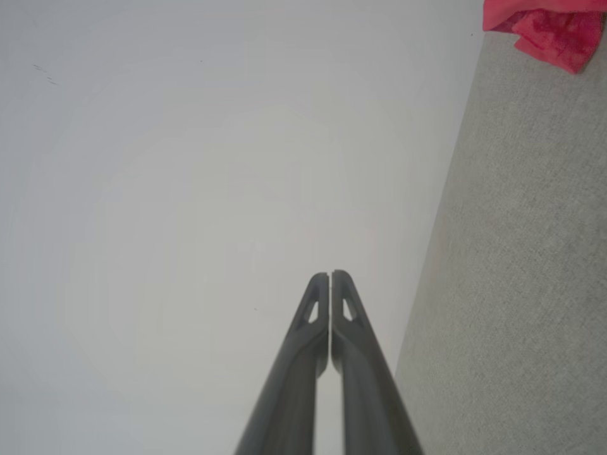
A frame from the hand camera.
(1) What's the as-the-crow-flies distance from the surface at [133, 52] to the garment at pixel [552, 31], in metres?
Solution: 0.532 m.
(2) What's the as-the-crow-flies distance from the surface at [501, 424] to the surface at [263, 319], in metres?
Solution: 0.539 m.
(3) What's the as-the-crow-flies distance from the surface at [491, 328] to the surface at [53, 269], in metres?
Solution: 0.766 m.
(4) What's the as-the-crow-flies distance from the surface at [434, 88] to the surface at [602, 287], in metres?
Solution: 0.447 m.
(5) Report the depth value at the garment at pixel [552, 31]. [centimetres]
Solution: 16.1 cm.
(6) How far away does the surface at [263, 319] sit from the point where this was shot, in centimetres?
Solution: 70.6 cm.
